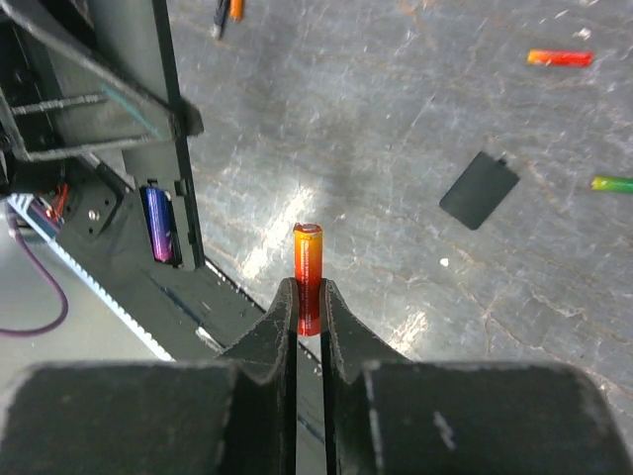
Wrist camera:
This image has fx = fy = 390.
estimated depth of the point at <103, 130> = 189 mm
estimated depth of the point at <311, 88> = 356 mm
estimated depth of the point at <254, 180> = 381 mm
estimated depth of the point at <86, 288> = 455 mm
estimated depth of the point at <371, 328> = 360 mm
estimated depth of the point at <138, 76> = 178 mm
